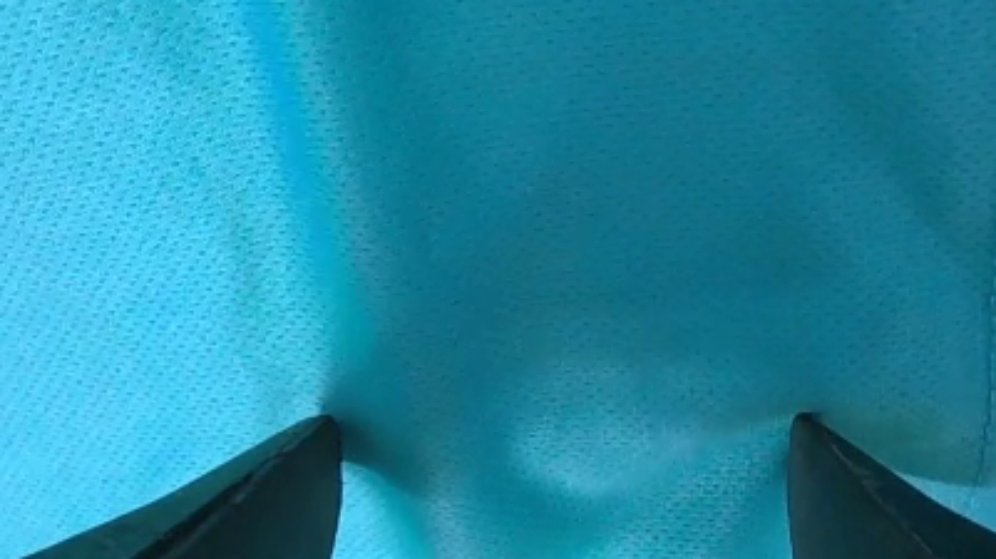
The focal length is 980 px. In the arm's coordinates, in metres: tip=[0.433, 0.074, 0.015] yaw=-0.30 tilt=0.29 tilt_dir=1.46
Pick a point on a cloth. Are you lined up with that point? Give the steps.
Cloth: pixel (597, 105)
Spot straight below the gripper: (558, 441)
Error right in the picture ≈ 0.006 m
Error up in the picture ≈ 0.054 m
Picture right, in the arm's axes = (cos(yaw), sin(yaw)) = (cos(-0.30), sin(-0.30)) = (0.955, -0.296)
Picture up, in the arm's axes = (-sin(yaw), cos(yaw)) = (0.296, 0.955)
Move = error right × picture right + error up × picture up = 0.006 × (0.955, -0.296) + 0.054 × (0.296, 0.955) = (0.022, 0.050) m
Goal = tip + move = (0.433, 0.074) + (0.022, 0.050) = (0.455, 0.124) m
Distance to move = √(0.022² + 0.050²) = 0.055 m
Lined up (within 0.02 m)? 0.055 ≥ 0.02, so no
